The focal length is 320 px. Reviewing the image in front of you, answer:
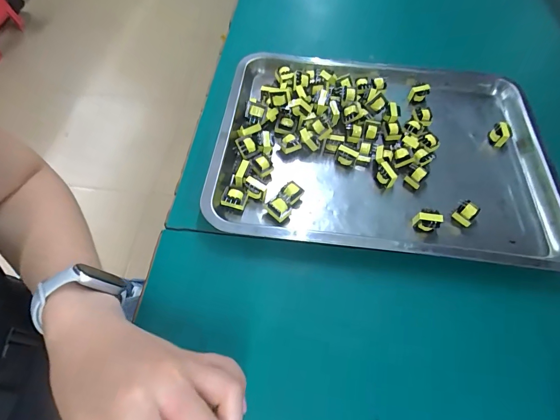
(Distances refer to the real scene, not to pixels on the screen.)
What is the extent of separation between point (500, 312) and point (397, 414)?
0.465ft

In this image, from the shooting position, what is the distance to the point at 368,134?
1.310ft

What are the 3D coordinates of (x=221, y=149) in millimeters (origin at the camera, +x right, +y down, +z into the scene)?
(-67, -69, 371)

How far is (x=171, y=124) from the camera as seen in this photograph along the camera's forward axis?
6.404 feet

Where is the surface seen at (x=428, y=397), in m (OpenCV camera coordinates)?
(0.147, 0.186, 0.322)

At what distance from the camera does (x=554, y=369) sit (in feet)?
0.951

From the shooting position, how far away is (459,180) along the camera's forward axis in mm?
387

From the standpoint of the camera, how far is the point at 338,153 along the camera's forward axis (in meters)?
0.388

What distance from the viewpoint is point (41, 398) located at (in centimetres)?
28.7

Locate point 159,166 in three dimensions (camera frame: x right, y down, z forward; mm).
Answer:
(-781, -284, 2104)

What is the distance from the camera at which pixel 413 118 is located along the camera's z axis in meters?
0.408

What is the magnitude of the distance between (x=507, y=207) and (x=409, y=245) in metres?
0.146

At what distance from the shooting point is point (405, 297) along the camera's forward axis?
32.2 cm

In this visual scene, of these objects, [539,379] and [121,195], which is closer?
[539,379]

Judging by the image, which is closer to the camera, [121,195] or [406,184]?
[406,184]

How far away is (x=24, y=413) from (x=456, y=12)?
95.5cm

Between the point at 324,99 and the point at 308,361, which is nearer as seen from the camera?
the point at 308,361

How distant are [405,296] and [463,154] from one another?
0.208m

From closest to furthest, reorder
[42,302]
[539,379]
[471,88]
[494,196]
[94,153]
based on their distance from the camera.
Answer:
[42,302], [539,379], [494,196], [471,88], [94,153]

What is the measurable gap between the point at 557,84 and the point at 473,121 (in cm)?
60.8

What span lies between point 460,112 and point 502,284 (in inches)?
9.49

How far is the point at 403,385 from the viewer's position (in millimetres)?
329

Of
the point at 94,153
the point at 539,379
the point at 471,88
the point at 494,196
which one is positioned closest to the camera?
the point at 539,379
